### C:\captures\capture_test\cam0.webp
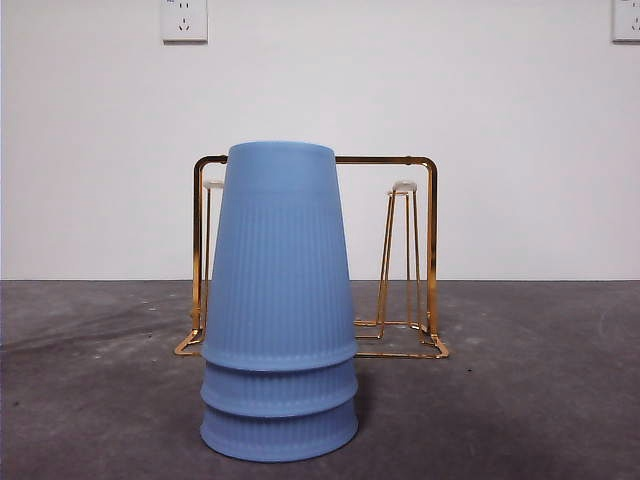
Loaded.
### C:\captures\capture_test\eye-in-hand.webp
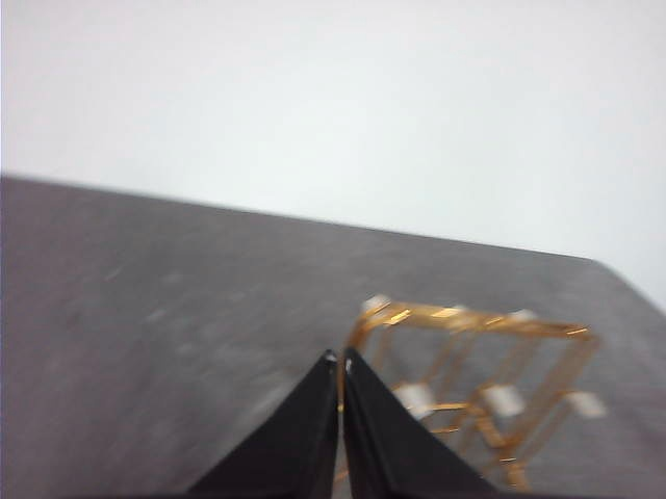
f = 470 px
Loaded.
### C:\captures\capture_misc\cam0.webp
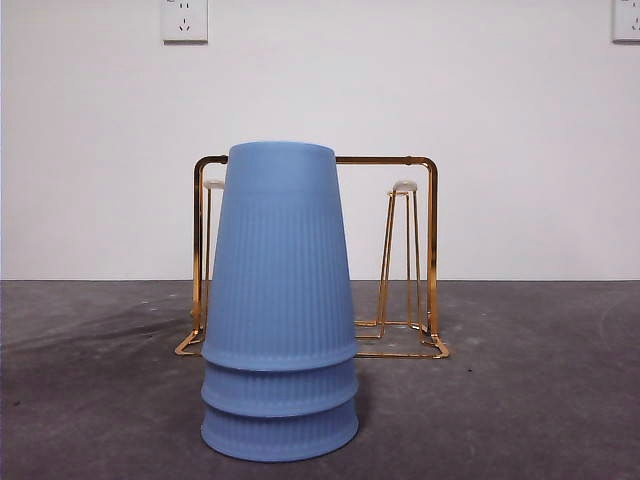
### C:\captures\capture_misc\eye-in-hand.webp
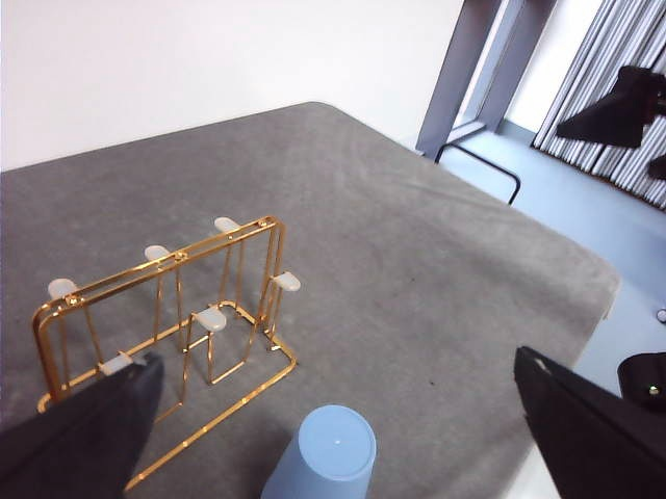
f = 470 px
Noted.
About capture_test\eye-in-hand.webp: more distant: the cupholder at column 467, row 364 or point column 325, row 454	the cupholder at column 467, row 364
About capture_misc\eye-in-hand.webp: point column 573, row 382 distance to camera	10.0 centimeters
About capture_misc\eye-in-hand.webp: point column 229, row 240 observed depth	43.6 centimeters
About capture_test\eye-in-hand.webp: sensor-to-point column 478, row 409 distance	56.1 centimeters
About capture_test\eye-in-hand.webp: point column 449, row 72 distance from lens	74.6 centimeters
